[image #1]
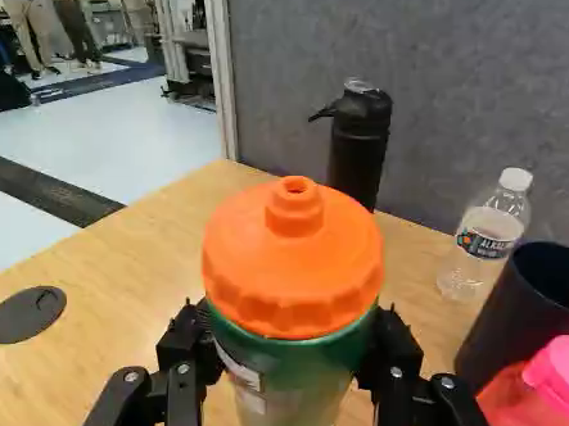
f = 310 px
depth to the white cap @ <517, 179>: 12.6 inches
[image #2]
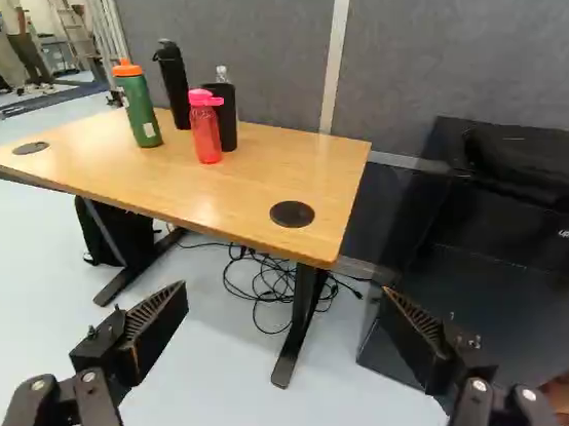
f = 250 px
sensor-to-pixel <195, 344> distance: 35.9 inches
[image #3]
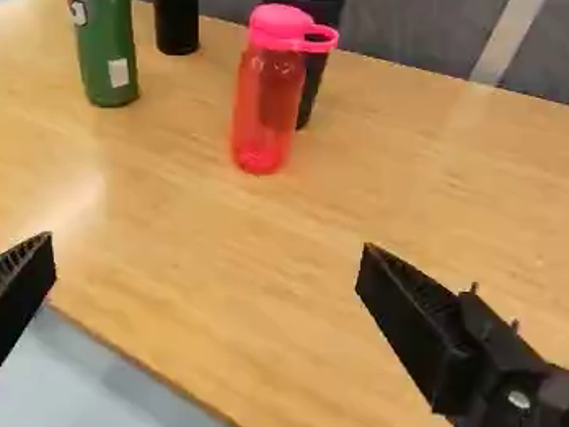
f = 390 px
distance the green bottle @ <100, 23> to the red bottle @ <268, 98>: 8.6 inches
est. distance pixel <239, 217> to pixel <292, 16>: 7.6 inches
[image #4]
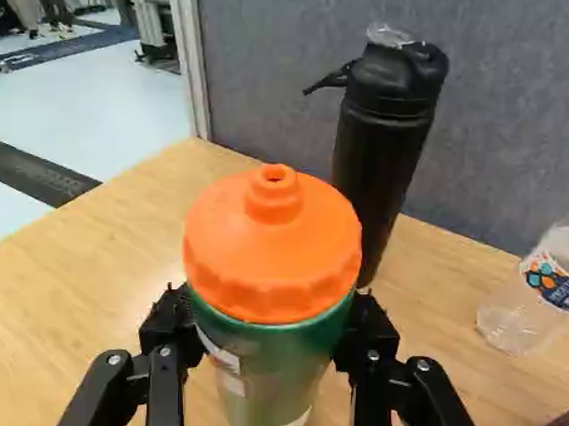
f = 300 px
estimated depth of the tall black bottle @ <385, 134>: 9.0 inches
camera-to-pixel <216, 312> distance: 3.8 inches
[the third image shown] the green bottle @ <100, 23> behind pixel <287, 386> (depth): 3.5 inches
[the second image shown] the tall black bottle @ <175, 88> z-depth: 32.7 inches
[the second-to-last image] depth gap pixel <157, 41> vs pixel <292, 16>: 10.0 inches
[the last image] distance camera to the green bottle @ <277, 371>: 4.6 inches
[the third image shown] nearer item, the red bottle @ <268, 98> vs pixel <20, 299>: Pixel <20, 299>
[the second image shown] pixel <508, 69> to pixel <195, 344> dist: 52.1 inches
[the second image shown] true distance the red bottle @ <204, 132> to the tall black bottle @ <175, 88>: 12.1 inches
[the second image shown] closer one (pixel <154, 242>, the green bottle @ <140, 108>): The green bottle @ <140, 108>
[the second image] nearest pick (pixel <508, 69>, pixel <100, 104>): Pixel <508, 69>
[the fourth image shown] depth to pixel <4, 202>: 58.1 inches
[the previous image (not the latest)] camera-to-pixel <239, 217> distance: 15.3 inches
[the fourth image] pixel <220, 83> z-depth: 21.1 inches
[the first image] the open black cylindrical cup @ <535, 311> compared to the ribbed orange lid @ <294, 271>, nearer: The ribbed orange lid
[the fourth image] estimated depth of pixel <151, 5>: 100.9 inches
